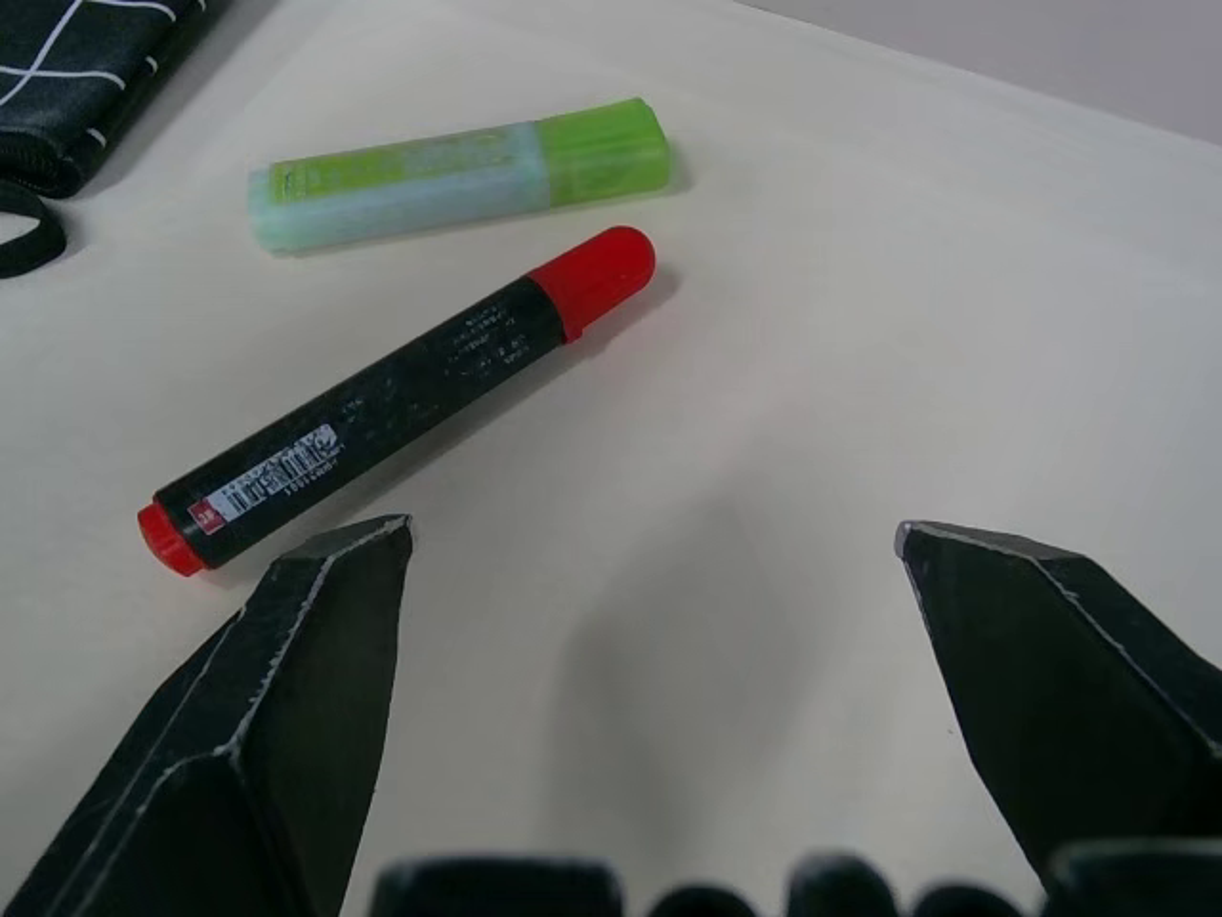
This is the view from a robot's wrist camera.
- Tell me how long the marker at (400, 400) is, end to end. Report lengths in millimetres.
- 129 millimetres.
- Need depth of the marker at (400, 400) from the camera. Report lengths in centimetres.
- 16.0 centimetres.
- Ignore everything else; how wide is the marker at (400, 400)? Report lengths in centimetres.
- 1.8 centimetres.
